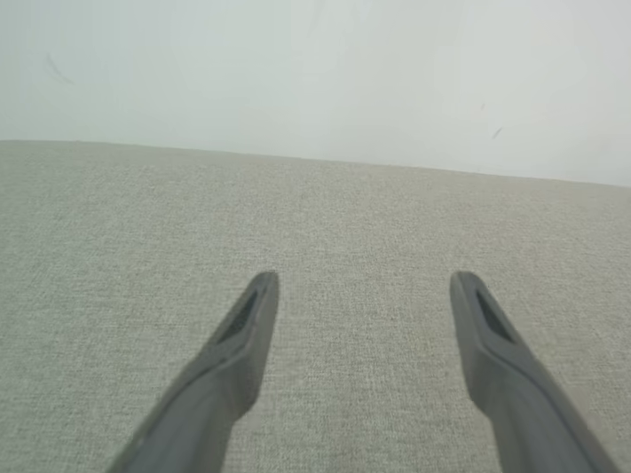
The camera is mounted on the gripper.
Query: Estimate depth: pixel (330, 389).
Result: Around 19.6 centimetres.
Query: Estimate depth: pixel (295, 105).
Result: Around 56.5 centimetres.
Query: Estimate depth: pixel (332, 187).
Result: Around 36.1 centimetres.
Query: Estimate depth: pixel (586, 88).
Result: Around 55.7 centimetres.
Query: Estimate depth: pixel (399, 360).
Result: Around 21.1 centimetres.
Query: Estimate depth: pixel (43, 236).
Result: Around 27.8 centimetres.
